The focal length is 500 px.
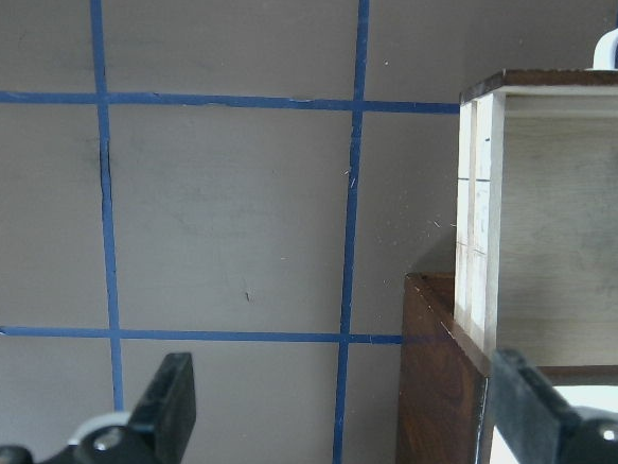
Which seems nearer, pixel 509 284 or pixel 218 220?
pixel 509 284

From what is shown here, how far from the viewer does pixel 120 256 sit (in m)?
0.49

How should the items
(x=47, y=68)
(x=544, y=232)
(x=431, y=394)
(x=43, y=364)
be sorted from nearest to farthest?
(x=544, y=232) → (x=431, y=394) → (x=47, y=68) → (x=43, y=364)

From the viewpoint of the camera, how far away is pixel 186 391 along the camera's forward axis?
13.5 cm

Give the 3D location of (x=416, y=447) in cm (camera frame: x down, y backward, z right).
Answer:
(19.8, -45.5, 9.9)

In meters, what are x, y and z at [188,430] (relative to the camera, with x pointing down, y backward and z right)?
(0.054, -0.135, -0.033)

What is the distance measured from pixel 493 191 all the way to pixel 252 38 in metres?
0.26

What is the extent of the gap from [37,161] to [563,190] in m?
0.46

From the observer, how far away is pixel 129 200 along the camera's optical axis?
0.48m

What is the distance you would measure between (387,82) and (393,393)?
322 millimetres

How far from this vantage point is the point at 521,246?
14.81 inches

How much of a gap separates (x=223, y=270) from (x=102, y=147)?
164 mm

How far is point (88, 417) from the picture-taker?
53.2 cm

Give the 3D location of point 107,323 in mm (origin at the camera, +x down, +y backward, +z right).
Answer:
(94, -508, -207)

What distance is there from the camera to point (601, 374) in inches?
12.06

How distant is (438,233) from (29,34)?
42.5 centimetres

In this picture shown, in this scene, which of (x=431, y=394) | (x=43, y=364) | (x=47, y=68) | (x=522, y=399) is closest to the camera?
(x=522, y=399)

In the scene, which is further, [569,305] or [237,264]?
[237,264]

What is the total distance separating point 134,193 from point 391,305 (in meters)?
0.28

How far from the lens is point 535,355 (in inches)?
15.25

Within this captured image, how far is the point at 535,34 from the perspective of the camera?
0.46 meters

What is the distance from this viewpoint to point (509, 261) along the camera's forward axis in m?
0.38

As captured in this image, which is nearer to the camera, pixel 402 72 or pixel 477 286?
pixel 477 286
